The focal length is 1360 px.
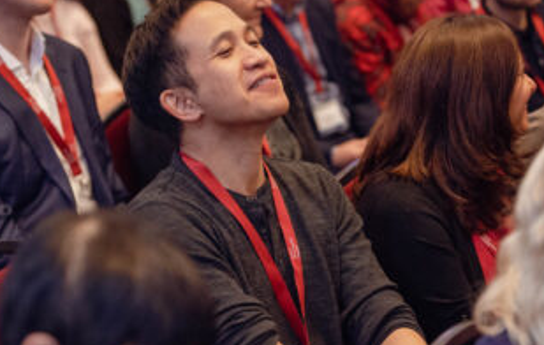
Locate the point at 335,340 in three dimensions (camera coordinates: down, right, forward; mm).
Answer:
(330, 124, 2683)

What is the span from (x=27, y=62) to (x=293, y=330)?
143cm

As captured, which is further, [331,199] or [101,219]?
[331,199]

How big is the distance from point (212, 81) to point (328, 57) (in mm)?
2332

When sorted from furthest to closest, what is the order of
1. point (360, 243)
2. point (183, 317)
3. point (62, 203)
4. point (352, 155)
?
point (352, 155), point (62, 203), point (360, 243), point (183, 317)

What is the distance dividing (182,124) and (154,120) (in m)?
0.09

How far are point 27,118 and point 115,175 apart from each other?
15.7 inches

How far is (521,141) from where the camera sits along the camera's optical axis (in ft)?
10.6

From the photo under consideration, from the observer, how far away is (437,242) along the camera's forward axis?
2816 millimetres

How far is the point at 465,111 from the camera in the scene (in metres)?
2.88

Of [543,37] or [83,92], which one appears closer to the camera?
[83,92]

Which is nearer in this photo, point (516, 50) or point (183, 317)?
point (183, 317)

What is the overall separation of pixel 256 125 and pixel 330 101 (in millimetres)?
2244

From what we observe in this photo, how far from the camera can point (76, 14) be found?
5.55 metres

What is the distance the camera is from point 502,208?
115 inches

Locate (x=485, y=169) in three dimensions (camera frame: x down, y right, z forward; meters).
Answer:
(-0.01, 0.45, 2.86)

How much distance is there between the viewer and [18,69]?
12.0 feet

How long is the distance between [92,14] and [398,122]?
292cm

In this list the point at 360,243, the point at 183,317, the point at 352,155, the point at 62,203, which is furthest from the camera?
the point at 352,155

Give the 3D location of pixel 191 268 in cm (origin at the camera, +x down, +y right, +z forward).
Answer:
(10, -9, 146)

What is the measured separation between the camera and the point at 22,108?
140 inches

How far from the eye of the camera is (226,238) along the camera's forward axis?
8.50ft

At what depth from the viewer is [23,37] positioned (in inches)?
146
